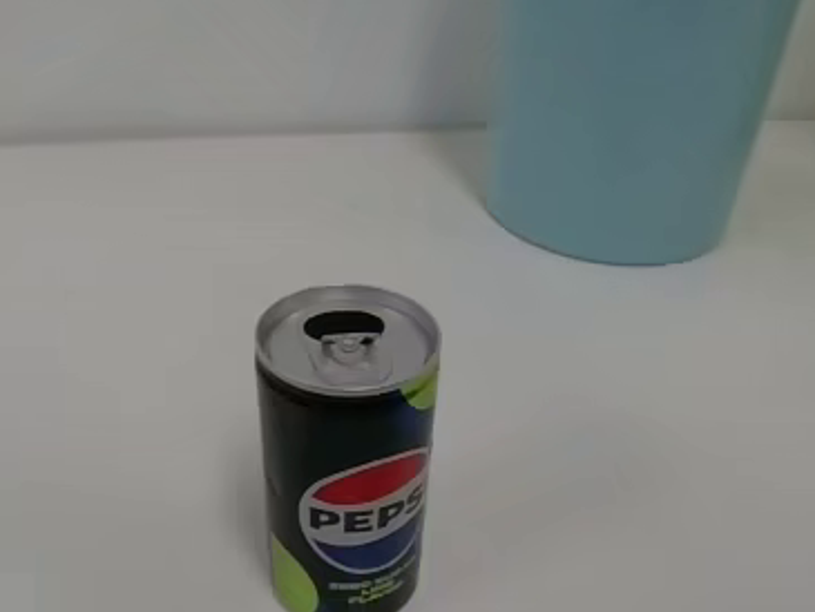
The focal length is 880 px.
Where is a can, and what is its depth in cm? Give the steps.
Location: (347, 456)
Opposite edges: (262, 457), (429, 457)
Span in the image = 429 - 262 = 167 px
Actual span ≈ 4.9 cm
Depth = focal length * actual span / span in the image = 880 * 4.9 / 167 = 25.8 cm
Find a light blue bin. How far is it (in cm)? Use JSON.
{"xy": [668, 7], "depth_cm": 40.3}
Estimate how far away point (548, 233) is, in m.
0.49
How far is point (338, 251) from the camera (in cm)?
49.4
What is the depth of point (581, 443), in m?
0.36
